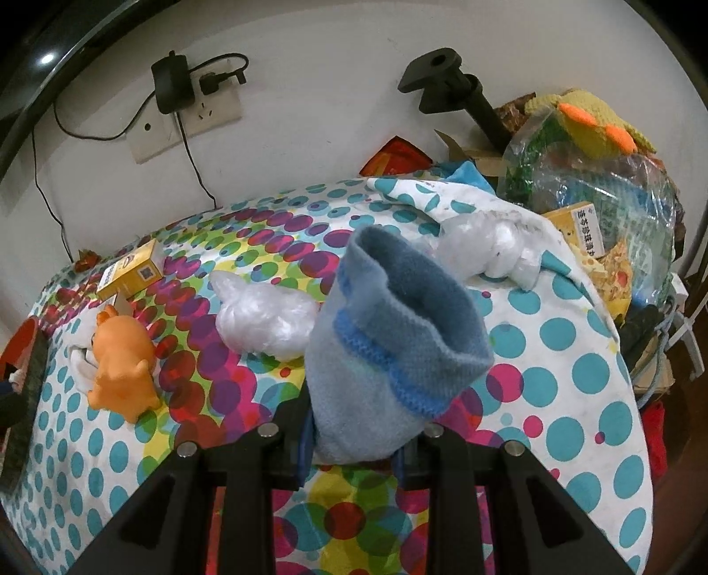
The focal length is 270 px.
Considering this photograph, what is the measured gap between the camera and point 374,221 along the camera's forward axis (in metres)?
0.248

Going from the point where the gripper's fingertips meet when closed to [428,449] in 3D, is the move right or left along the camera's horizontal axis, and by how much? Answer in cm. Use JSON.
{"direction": "right", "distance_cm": 2.3}

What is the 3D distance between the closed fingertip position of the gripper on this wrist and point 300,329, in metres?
0.037

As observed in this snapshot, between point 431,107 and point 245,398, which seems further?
point 431,107

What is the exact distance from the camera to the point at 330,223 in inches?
10.03

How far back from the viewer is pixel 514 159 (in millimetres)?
227

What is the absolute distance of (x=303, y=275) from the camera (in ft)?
0.684

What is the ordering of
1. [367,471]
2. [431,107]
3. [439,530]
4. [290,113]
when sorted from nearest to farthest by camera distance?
[439,530] → [367,471] → [431,107] → [290,113]

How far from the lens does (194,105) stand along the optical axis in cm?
22.2

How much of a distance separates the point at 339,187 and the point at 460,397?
0.921 feet

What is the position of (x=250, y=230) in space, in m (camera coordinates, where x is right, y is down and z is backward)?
(-0.108, -0.081, -0.274)

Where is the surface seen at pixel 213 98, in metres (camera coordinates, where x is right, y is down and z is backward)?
(-0.161, -0.246, -0.223)

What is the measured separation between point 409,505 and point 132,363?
6.82 inches

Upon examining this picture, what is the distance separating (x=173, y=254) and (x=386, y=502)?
0.327 meters

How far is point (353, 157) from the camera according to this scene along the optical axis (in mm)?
315

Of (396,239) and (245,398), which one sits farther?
(245,398)

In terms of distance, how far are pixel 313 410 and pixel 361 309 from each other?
0.048 meters

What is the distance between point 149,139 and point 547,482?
46.0cm

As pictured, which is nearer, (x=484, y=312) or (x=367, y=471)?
(x=367, y=471)

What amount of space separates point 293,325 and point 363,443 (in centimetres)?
8.0

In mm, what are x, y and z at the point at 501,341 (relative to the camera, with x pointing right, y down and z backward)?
(91, 21, -143)

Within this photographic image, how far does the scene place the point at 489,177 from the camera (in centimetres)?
26.5

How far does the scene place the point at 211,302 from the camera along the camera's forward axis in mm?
204

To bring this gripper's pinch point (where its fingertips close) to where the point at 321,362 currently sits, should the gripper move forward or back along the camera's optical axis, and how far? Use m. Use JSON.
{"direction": "back", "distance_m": 0.052}

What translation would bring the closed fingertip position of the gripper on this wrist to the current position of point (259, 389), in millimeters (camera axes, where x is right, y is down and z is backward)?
(-52, 12, -16)

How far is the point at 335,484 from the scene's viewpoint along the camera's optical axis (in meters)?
0.105

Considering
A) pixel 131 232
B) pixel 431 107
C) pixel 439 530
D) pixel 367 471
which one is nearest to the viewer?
pixel 439 530
